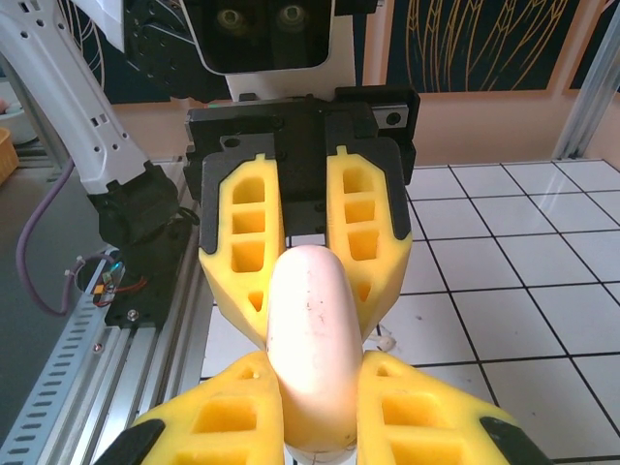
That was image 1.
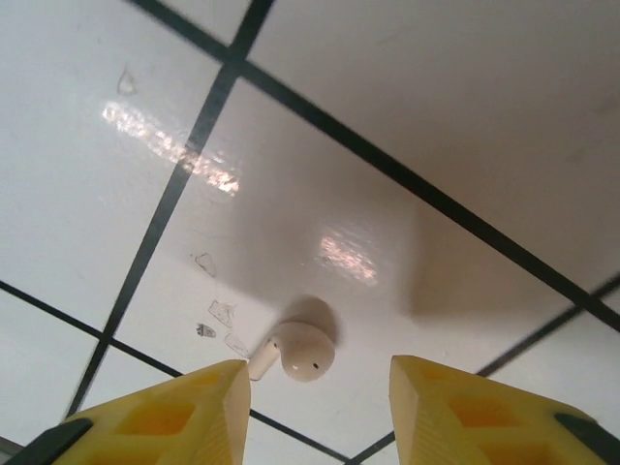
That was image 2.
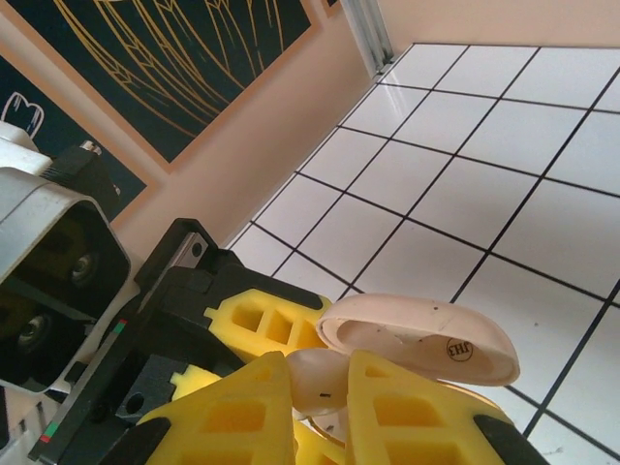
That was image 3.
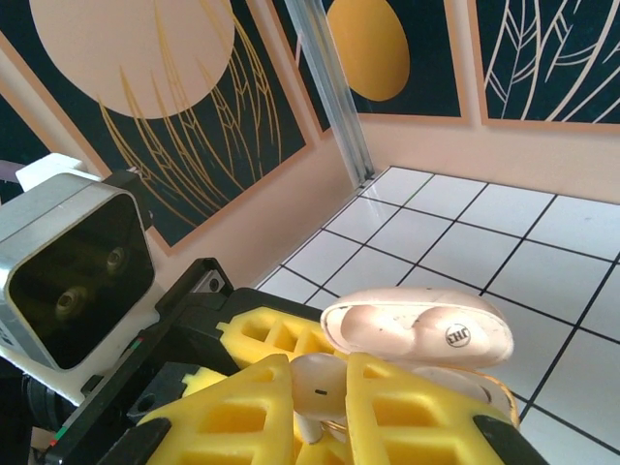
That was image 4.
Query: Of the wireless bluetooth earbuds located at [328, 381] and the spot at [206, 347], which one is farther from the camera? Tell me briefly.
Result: The spot at [206, 347] lies farther out.
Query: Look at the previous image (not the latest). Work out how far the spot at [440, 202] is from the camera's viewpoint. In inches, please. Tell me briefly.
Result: That's 16.7 inches.
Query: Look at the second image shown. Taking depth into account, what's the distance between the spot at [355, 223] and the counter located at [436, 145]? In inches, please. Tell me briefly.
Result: Looks like 1.0 inches.
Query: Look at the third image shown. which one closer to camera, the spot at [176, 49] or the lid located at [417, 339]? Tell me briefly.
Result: The lid located at [417, 339] is in front.
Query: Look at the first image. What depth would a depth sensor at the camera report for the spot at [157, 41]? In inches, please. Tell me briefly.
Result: Roughly 8.8 inches from the viewpoint.
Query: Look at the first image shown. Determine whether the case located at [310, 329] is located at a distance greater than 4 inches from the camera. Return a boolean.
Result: false
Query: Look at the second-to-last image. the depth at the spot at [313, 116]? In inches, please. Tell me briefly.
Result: It's roughly 25.8 inches from the lens.
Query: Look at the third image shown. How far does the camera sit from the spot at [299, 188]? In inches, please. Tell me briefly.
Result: I'd say 21.6 inches.
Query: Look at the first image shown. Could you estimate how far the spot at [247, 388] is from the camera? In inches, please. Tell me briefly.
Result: Somewhere near 2.9 inches.
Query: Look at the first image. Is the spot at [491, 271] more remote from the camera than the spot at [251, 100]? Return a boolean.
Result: true
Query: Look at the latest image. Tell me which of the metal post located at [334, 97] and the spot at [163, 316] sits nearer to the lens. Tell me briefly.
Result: Looks like the spot at [163, 316].
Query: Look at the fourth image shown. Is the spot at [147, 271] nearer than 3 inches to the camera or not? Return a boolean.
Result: false
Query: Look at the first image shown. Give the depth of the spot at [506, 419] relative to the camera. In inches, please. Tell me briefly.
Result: It's about 2.4 inches away.
